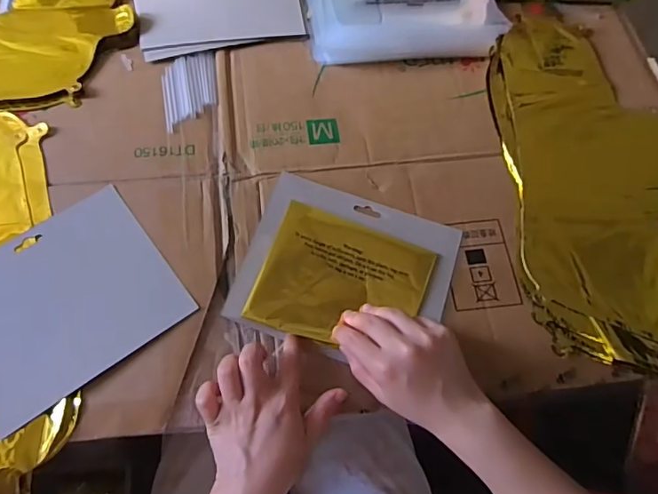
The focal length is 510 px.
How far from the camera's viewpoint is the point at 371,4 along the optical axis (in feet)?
2.082

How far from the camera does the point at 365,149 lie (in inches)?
22.07

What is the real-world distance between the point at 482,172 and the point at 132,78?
40.6cm

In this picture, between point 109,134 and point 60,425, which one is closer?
point 60,425

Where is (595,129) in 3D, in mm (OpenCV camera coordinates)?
(297, -132, 600)

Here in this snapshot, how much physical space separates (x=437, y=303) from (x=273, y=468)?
0.215 m

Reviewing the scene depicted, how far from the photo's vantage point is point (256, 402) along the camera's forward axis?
41.0 cm

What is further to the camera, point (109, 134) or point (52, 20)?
point (52, 20)

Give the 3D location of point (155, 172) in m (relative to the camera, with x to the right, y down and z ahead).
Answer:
(-0.183, -0.078, 0.528)

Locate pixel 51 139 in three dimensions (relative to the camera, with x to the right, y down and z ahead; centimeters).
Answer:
(-30.0, -11.6, 53.4)

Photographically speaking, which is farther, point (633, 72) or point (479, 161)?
point (633, 72)

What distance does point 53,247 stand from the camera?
1.604ft

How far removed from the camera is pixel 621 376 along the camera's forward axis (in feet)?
1.623

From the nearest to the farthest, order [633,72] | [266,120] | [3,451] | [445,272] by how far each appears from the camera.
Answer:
[3,451] → [445,272] → [266,120] → [633,72]

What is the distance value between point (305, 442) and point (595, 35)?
0.599 metres

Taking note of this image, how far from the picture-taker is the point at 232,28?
61.3 centimetres

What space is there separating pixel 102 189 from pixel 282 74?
0.244m

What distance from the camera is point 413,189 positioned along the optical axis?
1.789 feet

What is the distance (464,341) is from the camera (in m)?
0.488

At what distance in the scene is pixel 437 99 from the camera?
0.600 m

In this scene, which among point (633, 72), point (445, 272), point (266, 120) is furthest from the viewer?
point (633, 72)

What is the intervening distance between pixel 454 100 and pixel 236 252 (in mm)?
309

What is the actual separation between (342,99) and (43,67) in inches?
13.54
